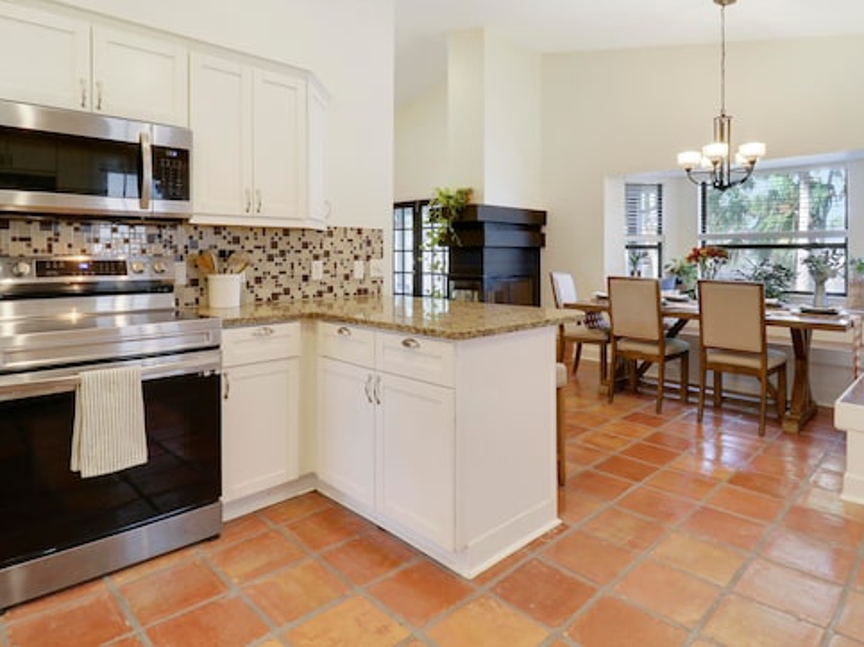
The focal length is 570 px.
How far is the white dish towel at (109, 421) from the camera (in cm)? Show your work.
Edges: (109, 367), (109, 474)
Physical size ≈ 38.4 cm
Size in the image = 474 - 367 = 107 px
Depth = focal length · physical size / size in the image = 570 · 38.4 / 107 = 204.6 cm
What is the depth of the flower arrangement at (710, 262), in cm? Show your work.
Edges: (685, 258), (730, 258)
Physical size ≈ 38.3 cm
Size in the image = 730 - 685 = 45 px
Depth = focal length · physical size / size in the image = 570 · 38.3 / 45 = 485.1 cm
